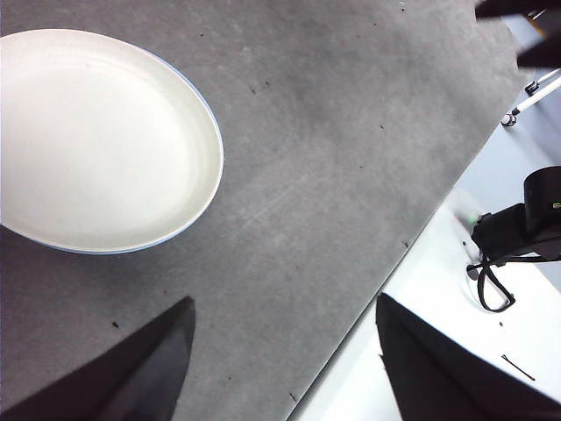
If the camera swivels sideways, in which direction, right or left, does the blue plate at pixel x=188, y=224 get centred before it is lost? left
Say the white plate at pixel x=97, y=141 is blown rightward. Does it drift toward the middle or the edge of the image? the middle
